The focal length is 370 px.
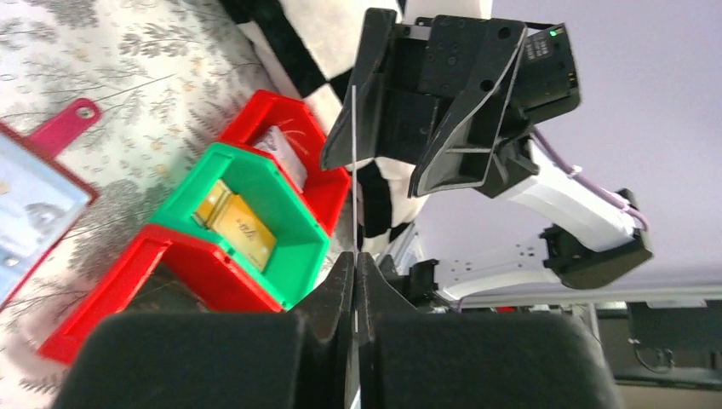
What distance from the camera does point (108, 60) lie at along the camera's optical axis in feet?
1.125

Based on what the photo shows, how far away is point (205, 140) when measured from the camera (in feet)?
1.409

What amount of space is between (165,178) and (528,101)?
1.159ft

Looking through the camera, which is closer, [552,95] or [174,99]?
[552,95]

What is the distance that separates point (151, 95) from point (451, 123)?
326 mm

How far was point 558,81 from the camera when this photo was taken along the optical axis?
281 mm

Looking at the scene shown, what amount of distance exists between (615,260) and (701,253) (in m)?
0.550

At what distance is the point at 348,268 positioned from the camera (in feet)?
0.390

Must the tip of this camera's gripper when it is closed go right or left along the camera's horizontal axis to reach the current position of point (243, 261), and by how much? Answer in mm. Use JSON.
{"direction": "left", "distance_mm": 110}

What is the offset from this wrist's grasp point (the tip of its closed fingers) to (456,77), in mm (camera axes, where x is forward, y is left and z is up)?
(94, -65, 106)

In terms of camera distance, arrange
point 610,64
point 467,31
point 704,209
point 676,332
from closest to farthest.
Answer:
point 467,31, point 610,64, point 704,209, point 676,332

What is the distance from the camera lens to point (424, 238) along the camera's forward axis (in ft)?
3.380

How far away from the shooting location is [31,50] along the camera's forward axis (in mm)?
290

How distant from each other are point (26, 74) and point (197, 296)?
229mm

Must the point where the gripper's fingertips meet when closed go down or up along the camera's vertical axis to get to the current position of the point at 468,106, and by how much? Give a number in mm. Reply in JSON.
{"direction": "up", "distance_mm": 77}

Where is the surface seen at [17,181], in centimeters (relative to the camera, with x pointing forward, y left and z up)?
(26.2, 24.9, 1.9)

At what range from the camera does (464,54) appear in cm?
23.8

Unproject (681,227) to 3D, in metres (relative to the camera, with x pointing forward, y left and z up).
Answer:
(0.776, -0.684, -0.040)

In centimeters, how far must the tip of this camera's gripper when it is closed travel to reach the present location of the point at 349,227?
54.5

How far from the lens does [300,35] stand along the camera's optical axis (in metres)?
0.455

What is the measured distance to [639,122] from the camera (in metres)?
0.717

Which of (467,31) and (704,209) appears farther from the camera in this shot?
(704,209)

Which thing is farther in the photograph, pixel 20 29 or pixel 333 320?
pixel 20 29

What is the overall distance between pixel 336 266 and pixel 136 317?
0.089 m

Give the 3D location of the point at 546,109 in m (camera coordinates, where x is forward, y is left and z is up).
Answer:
(0.311, -0.157, 0.085)

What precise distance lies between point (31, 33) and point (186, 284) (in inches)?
9.55

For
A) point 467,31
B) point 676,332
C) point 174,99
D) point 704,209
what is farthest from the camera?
point 676,332
